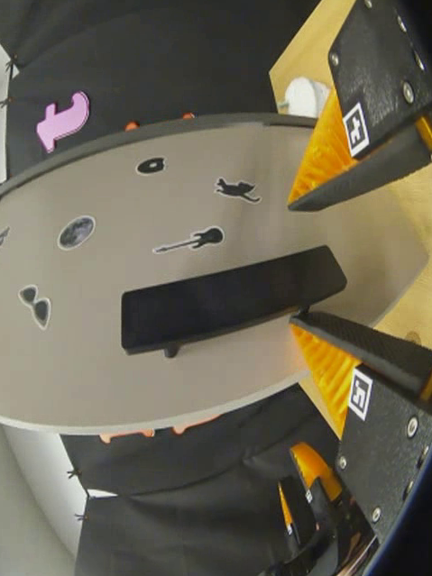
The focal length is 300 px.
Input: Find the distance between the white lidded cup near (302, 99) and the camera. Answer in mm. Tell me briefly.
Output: Close to 550 mm.
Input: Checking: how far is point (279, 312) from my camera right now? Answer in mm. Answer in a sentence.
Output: I'd say 166 mm.
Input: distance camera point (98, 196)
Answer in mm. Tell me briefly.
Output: Roughly 276 mm from the viewpoint.
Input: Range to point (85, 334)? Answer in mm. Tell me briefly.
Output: 167 mm, roughly.
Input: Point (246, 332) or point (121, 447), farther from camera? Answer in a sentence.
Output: The farther one is point (121, 447).
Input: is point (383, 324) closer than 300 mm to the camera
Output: No
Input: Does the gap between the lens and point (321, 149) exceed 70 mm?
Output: Yes
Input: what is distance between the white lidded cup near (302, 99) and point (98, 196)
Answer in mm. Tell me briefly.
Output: Estimated: 589 mm.
